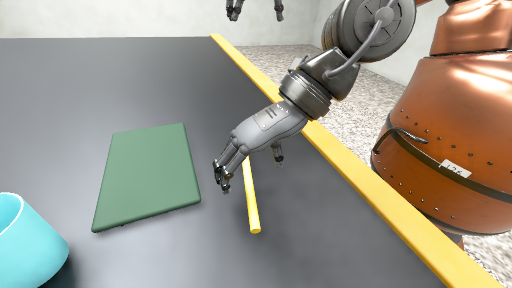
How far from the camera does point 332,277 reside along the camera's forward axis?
0.233m

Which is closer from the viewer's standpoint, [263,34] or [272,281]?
[272,281]

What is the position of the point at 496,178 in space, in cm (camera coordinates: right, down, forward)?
(44.3, 6.4, 35.7)

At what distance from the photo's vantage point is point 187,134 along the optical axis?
424mm

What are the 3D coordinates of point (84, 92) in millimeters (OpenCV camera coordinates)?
(-472, -142, 535)

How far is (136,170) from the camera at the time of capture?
0.325m

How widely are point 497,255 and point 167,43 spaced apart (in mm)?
2174

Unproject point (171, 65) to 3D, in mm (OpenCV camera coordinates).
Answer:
(-322, -299, 741)

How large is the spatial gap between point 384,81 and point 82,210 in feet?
12.983

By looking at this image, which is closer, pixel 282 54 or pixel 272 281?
pixel 272 281

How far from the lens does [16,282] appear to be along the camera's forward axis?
18.7cm

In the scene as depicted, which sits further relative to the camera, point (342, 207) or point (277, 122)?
point (342, 207)

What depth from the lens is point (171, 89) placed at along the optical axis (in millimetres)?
585

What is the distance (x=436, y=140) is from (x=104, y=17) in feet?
14.986

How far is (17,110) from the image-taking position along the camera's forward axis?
1.473 feet

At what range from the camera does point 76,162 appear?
342 millimetres

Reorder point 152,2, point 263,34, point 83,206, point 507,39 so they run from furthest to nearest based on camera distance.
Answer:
point 263,34 → point 152,2 → point 507,39 → point 83,206

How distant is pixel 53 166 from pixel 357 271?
49.5 cm

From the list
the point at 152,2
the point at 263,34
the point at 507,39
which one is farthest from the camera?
the point at 263,34

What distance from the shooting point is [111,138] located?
397 mm

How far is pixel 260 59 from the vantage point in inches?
145.06

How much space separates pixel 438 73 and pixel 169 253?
0.600 m

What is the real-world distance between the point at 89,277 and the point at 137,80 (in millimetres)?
566
